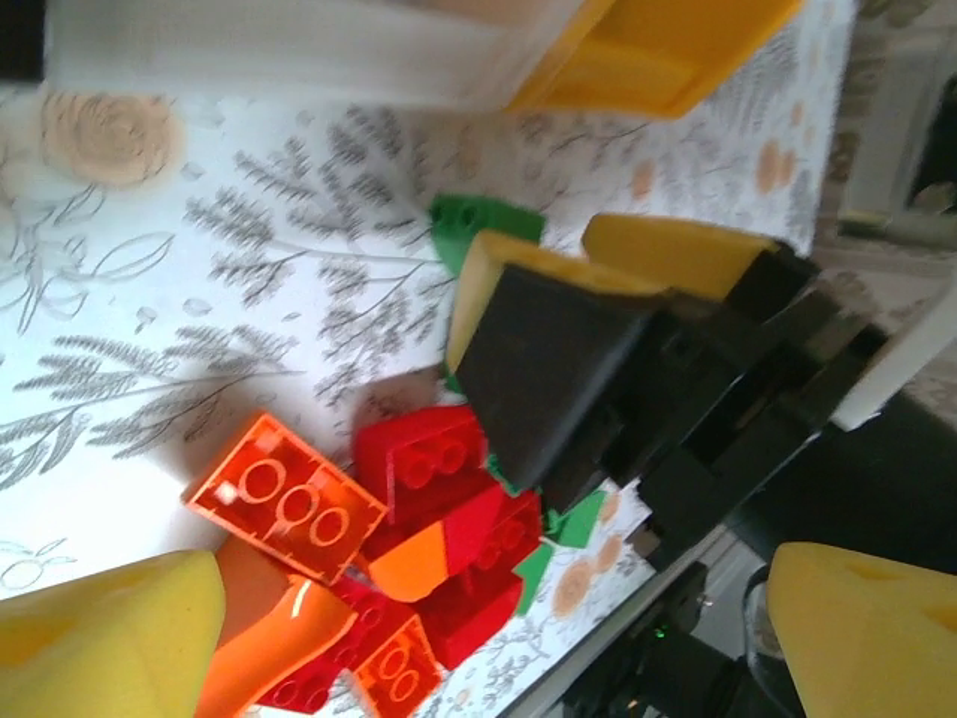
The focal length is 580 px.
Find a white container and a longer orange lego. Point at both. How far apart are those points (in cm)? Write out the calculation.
White container: pixel (426, 53), depth ≈ 15.3 cm
Longer orange lego: pixel (274, 492), depth ≈ 17.2 cm
Gap across the image ≈ 12.9 cm
Depth gap = 17.2 - 15.3 = 1.9 cm
Total distance = sqrt(gap across the image^2 + depth gap^2) = sqrt(12.9^2 + 1.9^2) = 13.0 cm
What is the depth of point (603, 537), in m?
0.380
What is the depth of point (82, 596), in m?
0.075
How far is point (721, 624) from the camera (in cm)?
61.7
